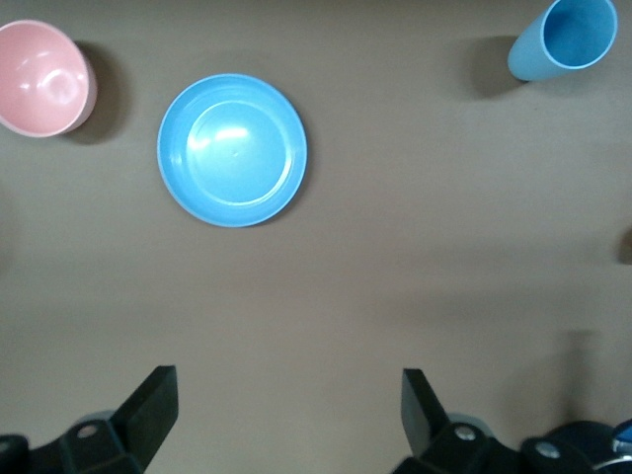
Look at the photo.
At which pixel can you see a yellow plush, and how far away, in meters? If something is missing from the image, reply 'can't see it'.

can't see it

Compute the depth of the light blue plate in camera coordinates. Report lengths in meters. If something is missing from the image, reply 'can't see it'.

Looks like 0.520m.

